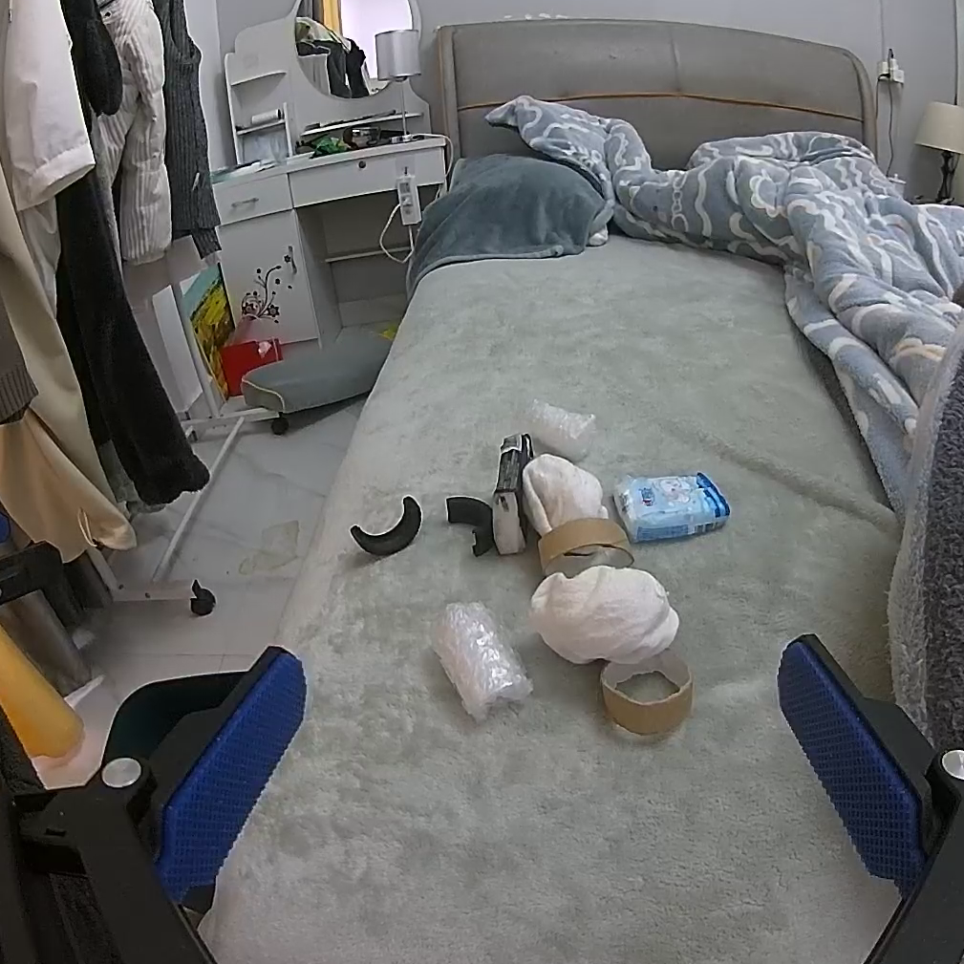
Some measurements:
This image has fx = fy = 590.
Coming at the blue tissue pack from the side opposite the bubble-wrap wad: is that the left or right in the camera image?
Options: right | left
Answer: right
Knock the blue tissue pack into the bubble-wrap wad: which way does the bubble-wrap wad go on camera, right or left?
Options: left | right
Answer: left
